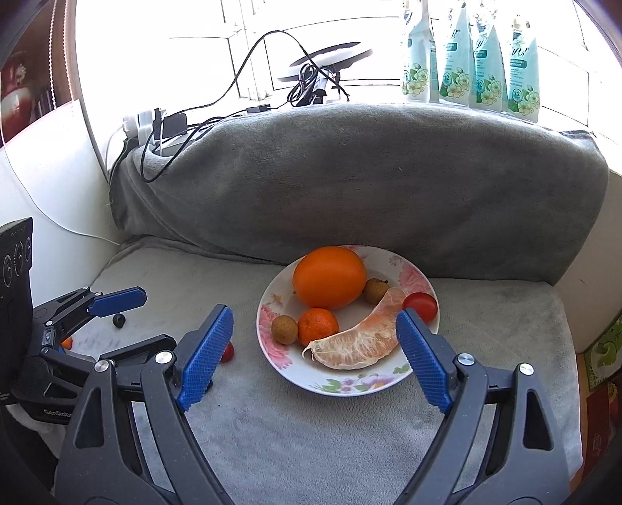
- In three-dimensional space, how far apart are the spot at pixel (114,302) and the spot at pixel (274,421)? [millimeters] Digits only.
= 176
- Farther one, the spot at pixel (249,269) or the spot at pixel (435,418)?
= spot at pixel (249,269)
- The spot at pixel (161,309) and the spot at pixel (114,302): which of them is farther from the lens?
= spot at pixel (161,309)
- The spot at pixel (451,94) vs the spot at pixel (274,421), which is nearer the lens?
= spot at pixel (274,421)
